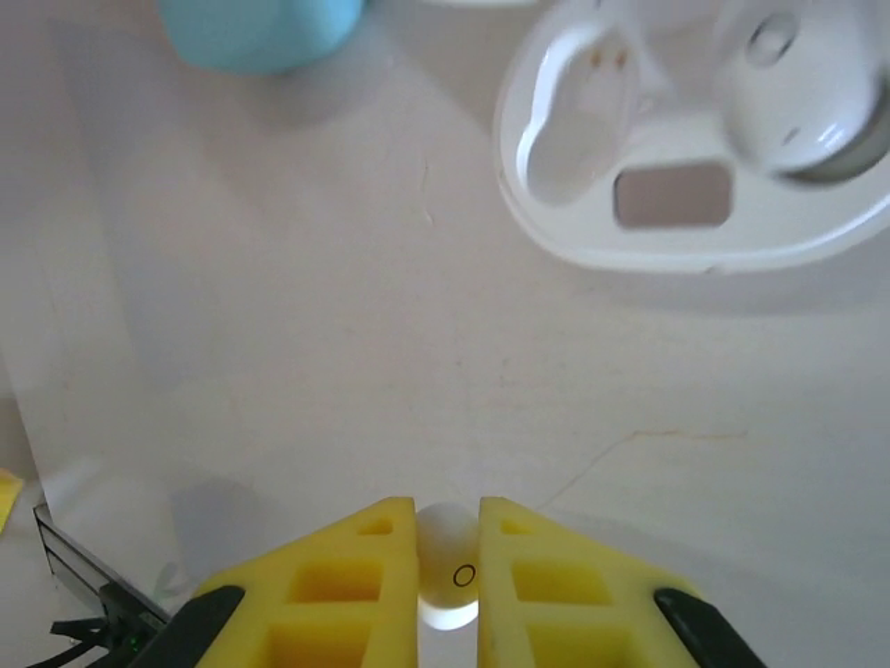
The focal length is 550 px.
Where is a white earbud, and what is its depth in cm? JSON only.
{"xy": [447, 571], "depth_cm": 8.7}
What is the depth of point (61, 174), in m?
0.28
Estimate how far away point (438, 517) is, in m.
0.09
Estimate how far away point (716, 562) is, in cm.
9.9
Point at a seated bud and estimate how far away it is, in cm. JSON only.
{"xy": [779, 77], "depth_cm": 6.1}
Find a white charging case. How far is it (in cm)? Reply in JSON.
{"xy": [696, 209], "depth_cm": 7.2}
